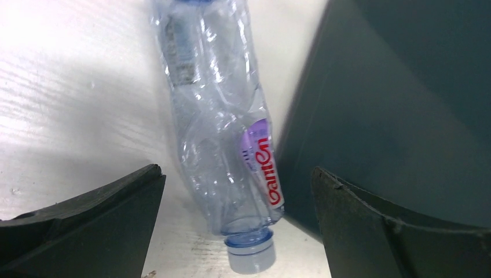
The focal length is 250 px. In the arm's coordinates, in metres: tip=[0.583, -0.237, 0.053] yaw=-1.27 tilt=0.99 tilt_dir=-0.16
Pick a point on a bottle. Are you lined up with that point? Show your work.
Bottle: at (222, 124)
Going straight down, the gripper lands at: (213, 165)
Gap right in the image ≈ 0.001 m
Gap up in the image ≈ 0.028 m
Image right, in the arm's axes = (cos(yaw), sin(yaw)) = (cos(-1.27), sin(-1.27)) = (0.296, -0.955)
Image up, in the arm's axes = (-sin(yaw), cos(yaw)) = (0.955, 0.296)
Move = gap right × image right + gap up × image up = 0.001 × (0.296, -0.955) + 0.028 × (0.955, 0.296) = (0.027, 0.007) m
Goal = tip + move = (0.583, -0.237) + (0.027, 0.007) = (0.610, -0.230) m
Length of the move = √(0.027² + 0.007²) = 0.028 m
Lined up (within 0.02 m)? 0.028 ≥ 0.02, so no
